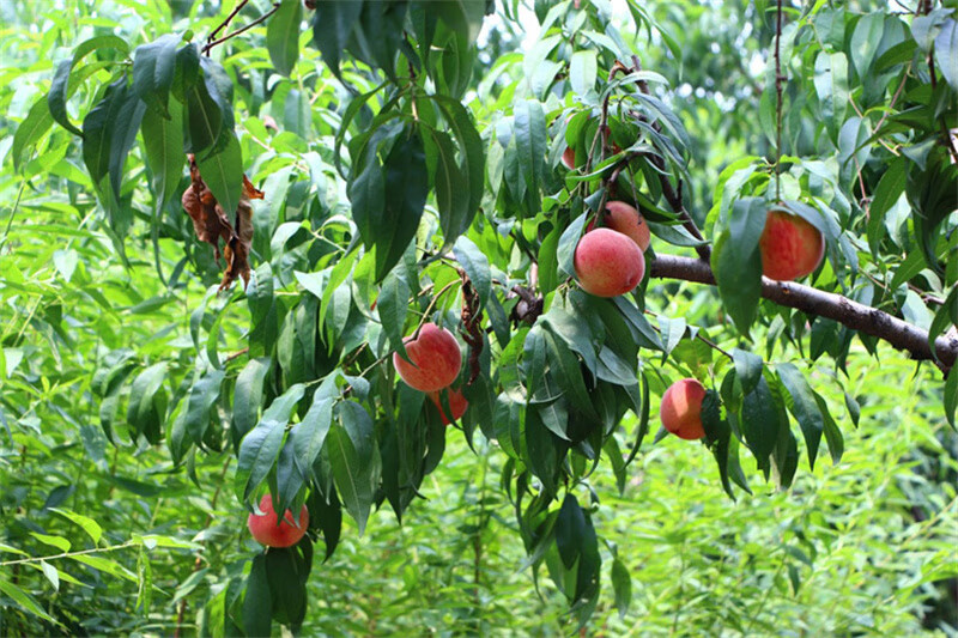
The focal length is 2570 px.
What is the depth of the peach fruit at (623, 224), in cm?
270.3
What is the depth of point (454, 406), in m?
2.888
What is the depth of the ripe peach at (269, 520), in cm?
290.2
